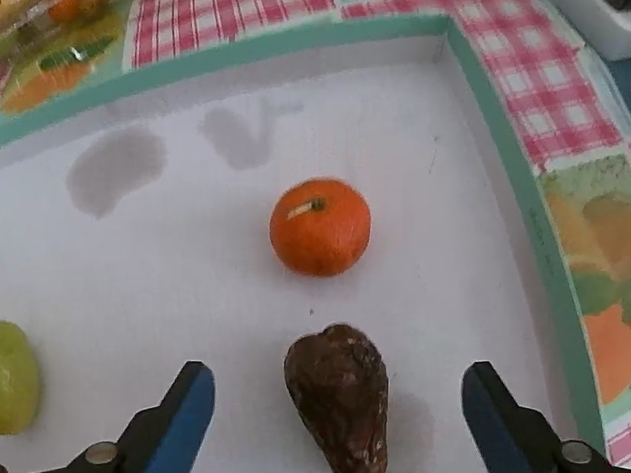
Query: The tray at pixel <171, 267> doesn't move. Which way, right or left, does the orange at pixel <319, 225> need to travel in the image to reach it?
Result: left
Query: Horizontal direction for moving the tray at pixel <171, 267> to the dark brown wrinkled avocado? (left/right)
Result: right
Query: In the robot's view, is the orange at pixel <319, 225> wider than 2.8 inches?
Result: nope
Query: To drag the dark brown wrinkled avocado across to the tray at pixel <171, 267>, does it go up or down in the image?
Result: up
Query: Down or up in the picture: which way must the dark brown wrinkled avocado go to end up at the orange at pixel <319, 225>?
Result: up
